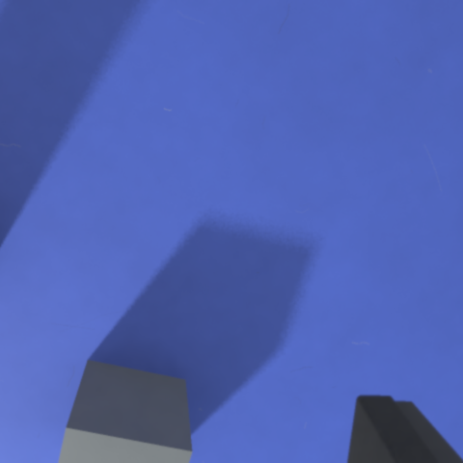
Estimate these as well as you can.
The cube near (127, 418) sits 15.6 cm from the gripper's fingertips.
The spot at pixel (448, 391) sits 28.6 cm from the gripper's fingertips.
The spot at pixel (20, 383) sits 21.9 cm from the gripper's fingertips.
